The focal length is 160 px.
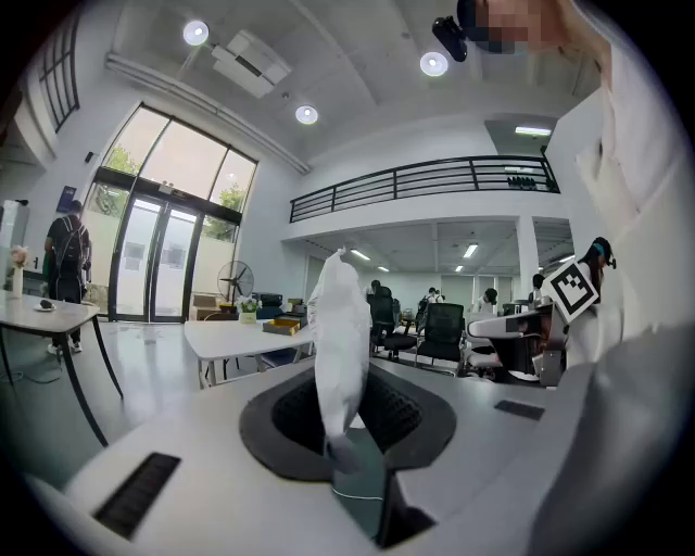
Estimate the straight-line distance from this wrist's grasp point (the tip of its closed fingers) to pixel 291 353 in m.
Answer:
1.48

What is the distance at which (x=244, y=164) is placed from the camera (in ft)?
11.59

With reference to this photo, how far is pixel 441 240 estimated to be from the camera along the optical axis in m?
3.78

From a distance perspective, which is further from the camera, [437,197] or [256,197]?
[256,197]

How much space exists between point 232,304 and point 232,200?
2580 mm

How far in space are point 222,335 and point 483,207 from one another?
3.39m

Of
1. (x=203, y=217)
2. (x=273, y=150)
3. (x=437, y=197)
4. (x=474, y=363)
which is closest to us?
(x=474, y=363)

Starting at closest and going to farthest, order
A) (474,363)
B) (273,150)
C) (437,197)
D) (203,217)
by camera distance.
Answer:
(474,363) < (437,197) < (203,217) < (273,150)

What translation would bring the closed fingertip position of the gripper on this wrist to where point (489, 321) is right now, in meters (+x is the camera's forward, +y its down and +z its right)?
(0.089, 0.015, 0.216)

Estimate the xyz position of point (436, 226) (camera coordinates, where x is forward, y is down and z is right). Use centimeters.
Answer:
(282.6, -98.1, 177.1)

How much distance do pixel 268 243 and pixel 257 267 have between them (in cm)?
72.0

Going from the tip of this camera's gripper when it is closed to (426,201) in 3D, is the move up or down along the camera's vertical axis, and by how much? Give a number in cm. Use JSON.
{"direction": "up", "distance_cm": 135.3}

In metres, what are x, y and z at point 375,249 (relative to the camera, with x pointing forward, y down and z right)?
(5.119, -0.902, 1.004)

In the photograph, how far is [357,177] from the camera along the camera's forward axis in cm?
345.2

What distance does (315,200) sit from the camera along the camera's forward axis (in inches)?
163.83

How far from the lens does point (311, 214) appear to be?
422.7cm

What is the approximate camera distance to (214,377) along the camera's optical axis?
0.54m

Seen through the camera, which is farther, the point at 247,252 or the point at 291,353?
the point at 247,252

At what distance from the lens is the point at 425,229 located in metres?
3.38

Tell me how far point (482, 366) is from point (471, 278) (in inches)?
216.93

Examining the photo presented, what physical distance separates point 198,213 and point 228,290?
1875 mm

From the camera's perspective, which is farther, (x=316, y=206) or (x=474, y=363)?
(x=316, y=206)

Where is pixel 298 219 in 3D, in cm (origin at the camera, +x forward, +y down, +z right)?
(444.8, -164.8, -130.2)

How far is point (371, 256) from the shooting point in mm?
5644

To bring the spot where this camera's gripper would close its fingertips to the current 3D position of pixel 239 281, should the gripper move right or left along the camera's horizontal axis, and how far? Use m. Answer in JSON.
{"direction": "left", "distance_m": 1.991}

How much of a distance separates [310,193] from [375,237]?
85.22 inches

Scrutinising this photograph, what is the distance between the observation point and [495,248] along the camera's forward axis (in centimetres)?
353.2
